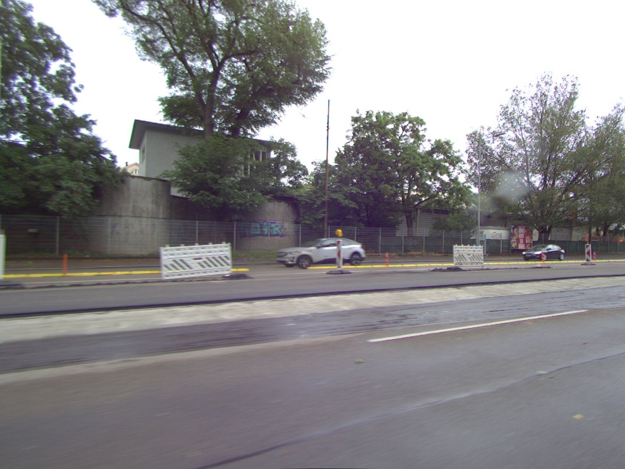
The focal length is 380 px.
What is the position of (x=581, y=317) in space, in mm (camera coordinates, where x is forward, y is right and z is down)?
(7222, 5210, 1548)

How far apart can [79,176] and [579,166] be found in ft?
152

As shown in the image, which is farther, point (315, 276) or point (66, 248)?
point (66, 248)

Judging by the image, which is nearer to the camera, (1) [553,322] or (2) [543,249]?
(1) [553,322]

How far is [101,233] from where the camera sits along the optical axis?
24634 millimetres

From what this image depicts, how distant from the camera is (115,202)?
80.5 feet

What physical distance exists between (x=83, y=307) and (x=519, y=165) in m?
44.2

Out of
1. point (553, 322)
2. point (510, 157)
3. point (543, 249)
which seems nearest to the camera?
point (553, 322)

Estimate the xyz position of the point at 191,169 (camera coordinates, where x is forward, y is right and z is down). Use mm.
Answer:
(26191, -8081, -4193)

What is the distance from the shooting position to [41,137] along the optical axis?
2229cm

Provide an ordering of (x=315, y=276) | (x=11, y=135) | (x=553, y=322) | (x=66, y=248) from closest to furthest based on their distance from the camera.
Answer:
(x=553, y=322), (x=315, y=276), (x=66, y=248), (x=11, y=135)

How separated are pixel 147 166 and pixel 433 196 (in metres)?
26.3

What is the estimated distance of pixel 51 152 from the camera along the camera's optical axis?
22.1 meters

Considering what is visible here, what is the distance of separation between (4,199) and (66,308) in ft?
57.9

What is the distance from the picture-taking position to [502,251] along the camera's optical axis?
4029cm

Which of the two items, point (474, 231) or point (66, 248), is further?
point (474, 231)

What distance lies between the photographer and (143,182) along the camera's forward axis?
25.2m

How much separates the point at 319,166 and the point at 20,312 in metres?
25.1

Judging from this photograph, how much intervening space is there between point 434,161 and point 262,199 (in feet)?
50.2

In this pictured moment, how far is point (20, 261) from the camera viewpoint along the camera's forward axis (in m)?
19.1

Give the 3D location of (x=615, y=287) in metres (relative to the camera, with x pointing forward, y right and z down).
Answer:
(12.09, 9.88, 1.67)

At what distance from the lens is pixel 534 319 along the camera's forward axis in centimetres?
702

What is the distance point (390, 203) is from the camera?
1246 inches
